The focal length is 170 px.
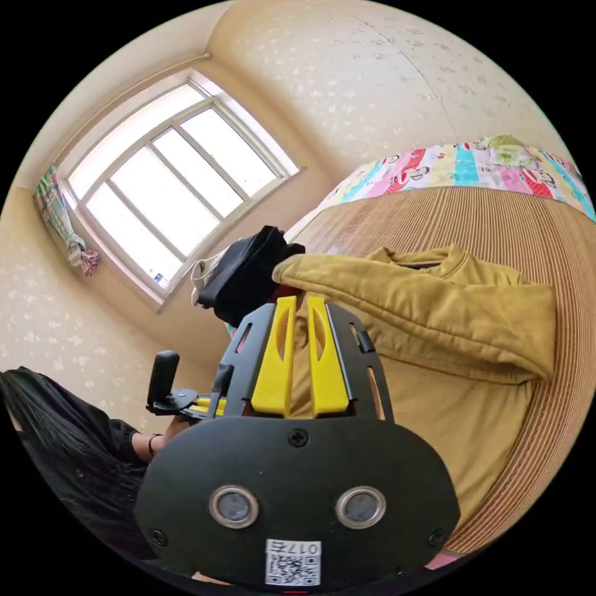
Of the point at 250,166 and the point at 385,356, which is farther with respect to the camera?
the point at 250,166

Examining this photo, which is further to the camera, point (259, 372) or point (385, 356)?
point (385, 356)

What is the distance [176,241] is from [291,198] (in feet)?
3.744

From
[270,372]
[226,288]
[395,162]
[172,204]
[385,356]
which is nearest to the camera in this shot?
[270,372]

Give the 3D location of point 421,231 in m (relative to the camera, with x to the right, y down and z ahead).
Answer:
(0.344, -0.204, 0.378)

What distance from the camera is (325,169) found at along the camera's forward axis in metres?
1.433

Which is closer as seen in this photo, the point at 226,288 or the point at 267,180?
the point at 226,288

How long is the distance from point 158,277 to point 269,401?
69.88 inches

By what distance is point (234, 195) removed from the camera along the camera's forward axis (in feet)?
4.501

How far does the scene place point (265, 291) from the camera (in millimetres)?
523

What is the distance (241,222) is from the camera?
1.384 meters

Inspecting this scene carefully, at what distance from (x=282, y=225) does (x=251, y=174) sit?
0.644 metres

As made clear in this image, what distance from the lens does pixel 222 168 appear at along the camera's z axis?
123.5 centimetres

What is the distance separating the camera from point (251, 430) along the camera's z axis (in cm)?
4.6

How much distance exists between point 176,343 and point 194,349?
18.2 centimetres

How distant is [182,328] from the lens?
1.394 meters

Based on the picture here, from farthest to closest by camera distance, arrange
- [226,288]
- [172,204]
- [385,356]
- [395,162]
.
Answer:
[172,204], [395,162], [226,288], [385,356]

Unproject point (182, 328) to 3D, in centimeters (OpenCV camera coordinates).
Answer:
(-106.0, 21.6, 139.7)

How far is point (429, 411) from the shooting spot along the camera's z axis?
15.5 centimetres

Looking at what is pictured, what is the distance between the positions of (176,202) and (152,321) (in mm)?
1111

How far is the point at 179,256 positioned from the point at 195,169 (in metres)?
0.840

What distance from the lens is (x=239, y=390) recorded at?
64mm

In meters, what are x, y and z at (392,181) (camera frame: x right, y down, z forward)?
(0.481, -0.620, 0.660)
